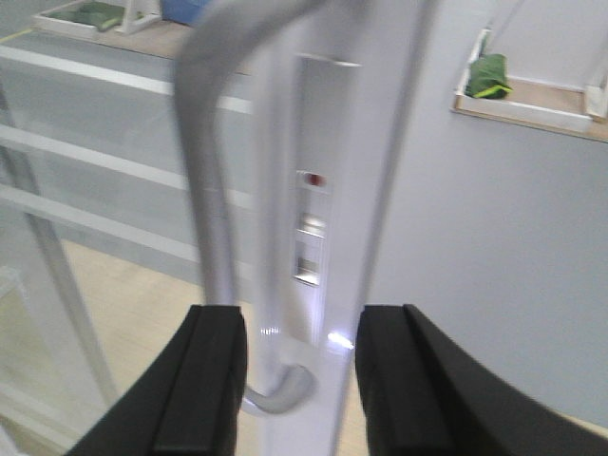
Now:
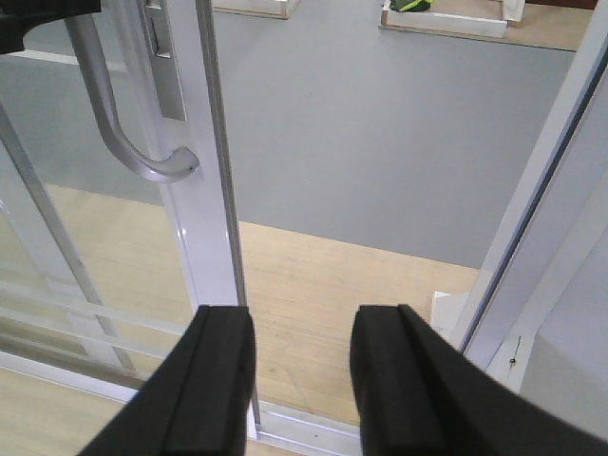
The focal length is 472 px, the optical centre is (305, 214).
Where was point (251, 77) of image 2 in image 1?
hidden
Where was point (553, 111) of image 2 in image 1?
out of view
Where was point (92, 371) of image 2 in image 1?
out of view
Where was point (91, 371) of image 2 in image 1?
out of view
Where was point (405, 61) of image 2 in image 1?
[477, 149]
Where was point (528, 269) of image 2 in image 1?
out of view
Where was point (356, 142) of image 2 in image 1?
[421, 235]
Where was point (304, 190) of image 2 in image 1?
hidden
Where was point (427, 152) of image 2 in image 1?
[503, 256]
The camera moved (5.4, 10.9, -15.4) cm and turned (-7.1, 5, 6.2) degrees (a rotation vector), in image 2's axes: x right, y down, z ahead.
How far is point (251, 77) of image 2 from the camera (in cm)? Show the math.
Same point in image 1: hidden, so can't triangulate
Depth by eye ≈ 214.0 cm
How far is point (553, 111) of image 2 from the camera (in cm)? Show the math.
Same point in image 1: out of view, so can't triangulate
Depth by eye ≈ 42.2 cm
